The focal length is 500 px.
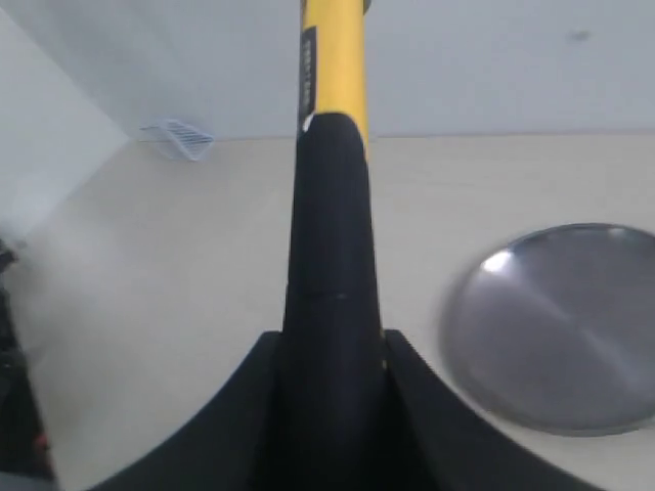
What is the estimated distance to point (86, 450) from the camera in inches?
27.35

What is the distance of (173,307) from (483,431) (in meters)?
0.825

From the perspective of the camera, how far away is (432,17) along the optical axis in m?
0.600

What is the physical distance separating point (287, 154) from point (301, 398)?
97.9 cm

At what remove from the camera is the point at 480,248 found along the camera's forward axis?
0.545m

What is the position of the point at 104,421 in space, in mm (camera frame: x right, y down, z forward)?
(-311, 276, 717)

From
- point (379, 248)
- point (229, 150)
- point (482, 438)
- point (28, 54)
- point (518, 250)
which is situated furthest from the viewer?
point (28, 54)

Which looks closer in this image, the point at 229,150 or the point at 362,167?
the point at 362,167

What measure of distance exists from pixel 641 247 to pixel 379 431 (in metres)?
0.422

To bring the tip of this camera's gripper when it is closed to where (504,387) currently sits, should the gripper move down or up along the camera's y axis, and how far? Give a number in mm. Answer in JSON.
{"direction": "down", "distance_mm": 94}

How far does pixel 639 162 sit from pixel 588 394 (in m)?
0.264

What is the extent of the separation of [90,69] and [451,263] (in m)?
1.350

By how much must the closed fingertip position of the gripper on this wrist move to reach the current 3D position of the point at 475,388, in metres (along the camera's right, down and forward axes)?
(0.120, 0.098, 0.291)

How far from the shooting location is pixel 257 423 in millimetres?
78

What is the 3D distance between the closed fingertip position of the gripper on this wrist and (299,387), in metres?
0.032

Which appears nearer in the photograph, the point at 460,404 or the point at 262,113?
the point at 460,404

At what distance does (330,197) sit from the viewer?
106 mm

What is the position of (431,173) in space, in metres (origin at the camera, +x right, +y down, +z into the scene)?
(0.147, -0.073, 0.704)

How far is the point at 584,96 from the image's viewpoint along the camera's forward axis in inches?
21.90

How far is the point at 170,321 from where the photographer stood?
817mm

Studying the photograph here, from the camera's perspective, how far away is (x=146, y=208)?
1.324 meters

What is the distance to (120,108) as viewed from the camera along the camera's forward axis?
164.4cm

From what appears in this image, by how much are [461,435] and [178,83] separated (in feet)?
4.111

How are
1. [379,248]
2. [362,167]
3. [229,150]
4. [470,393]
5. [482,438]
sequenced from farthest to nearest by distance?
[229,150], [379,248], [470,393], [362,167], [482,438]

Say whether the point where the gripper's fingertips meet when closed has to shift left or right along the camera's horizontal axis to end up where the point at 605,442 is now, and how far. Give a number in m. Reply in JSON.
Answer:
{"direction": "right", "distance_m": 0.187}

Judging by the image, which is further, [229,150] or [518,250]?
[229,150]

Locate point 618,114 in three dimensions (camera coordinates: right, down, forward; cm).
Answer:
(31.4, -12.0, 54.7)
